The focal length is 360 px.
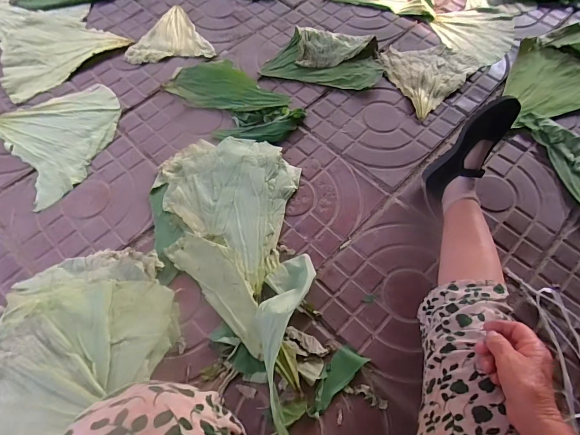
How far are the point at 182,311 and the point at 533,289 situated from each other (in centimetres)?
65.4

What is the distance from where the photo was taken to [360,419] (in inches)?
22.74

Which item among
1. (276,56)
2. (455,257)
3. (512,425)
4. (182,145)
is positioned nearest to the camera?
(512,425)

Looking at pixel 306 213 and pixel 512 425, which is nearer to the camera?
pixel 512 425

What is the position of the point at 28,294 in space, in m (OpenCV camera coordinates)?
(-0.433, 0.129, 0.639)

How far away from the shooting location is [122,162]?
32.54 inches

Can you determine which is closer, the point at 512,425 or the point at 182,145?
the point at 512,425

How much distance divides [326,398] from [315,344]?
8.7cm

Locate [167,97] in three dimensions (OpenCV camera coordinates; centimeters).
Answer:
(-30.2, -30.0, 92.2)

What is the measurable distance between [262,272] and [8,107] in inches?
29.73

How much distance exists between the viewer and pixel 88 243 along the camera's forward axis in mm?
743

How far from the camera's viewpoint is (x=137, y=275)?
0.66 metres

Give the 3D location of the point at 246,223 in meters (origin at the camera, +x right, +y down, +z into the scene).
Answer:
(-0.084, 0.012, 0.725)

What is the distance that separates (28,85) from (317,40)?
724 mm

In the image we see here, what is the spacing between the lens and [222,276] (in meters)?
0.68

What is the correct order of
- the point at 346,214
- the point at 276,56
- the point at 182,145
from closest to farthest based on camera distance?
the point at 346,214
the point at 182,145
the point at 276,56

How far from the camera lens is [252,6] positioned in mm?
1066

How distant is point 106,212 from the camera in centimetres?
77.2

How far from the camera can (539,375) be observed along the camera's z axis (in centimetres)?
36.1

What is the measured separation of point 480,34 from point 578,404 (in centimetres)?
92.3

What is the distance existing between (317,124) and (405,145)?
21.4 cm

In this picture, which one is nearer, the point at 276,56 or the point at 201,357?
the point at 201,357

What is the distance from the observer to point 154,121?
34.95 inches
